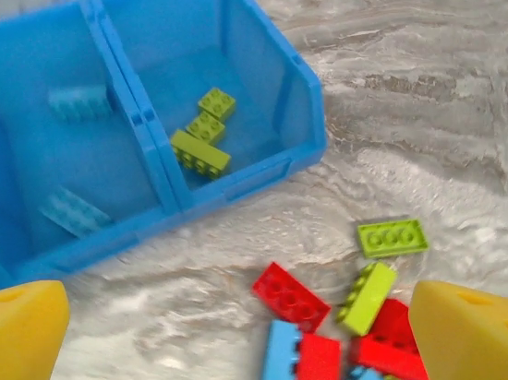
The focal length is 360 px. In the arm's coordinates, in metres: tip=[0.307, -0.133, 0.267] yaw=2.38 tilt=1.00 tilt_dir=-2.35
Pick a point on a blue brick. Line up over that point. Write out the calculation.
Blue brick: at (282, 357)
Going straight down, the gripper lands at: (234, 360)
Error right in the picture ≈ 0.038 m
Error up in the picture ≈ 0.001 m
Picture right, in the arm's axes = (cos(yaw), sin(yaw)) = (cos(2.38), sin(2.38)) = (-0.724, 0.690)
Picture up, in the arm's axes = (-sin(yaw), cos(yaw)) = (-0.690, -0.724)
Move = error right * picture right + error up * picture up = 0.038 * (-0.724, 0.690) + 0.001 * (-0.690, -0.724) = (-0.028, 0.025) m
Target = tip + move = (0.307, -0.133) + (-0.028, 0.025) = (0.279, -0.108) m
Length of the move = sqrt((-0.028)^2 + 0.025^2) = 0.038 m
Already lined up (within 0.02 m)? 0.038 >= 0.02, so no
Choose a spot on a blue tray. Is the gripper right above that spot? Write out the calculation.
Blue tray: at (159, 40)
Going straight down, the gripper lands at: (234, 360)
Error right in the picture ≈ -0.089 m
Error up in the picture ≈ 0.338 m
Picture right, in the arm's axes = (cos(yaw), sin(yaw)) = (cos(2.38), sin(2.38)) = (-0.724, 0.690)
Picture up, in the arm's axes = (-sin(yaw), cos(yaw)) = (-0.690, -0.724)
Move = error right * picture right + error up * picture up = -0.089 * (-0.724, 0.690) + 0.338 * (-0.690, -0.724) = (-0.169, -0.306) m
Target = tip + move = (0.307, -0.133) + (-0.169, -0.306) = (0.138, -0.439) m
Length of the move = sqrt((-0.169)^2 + (-0.306)^2) = 0.350 m
Lined up (within 0.02 m)? 0.350 >= 0.02, so no
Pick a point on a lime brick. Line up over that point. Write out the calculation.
Lime brick: at (393, 238)
Going straight down, the gripper lands at: (234, 360)
Error right in the picture ≈ 0.158 m
Error up in the picture ≈ 0.107 m
Picture right, in the arm's axes = (cos(yaw), sin(yaw)) = (cos(2.38), sin(2.38)) = (-0.724, 0.690)
Picture up, in the arm's axes = (-sin(yaw), cos(yaw)) = (-0.690, -0.724)
Move = error right * picture right + error up * picture up = 0.158 * (-0.724, 0.690) + 0.107 * (-0.690, -0.724) = (-0.188, 0.032) m
Target = tip + move = (0.307, -0.133) + (-0.188, 0.032) = (0.119, -0.101) m
Length of the move = sqrt((-0.188)^2 + 0.032^2) = 0.191 m
Already lined up (within 0.02 m)? 0.191 >= 0.02, so no
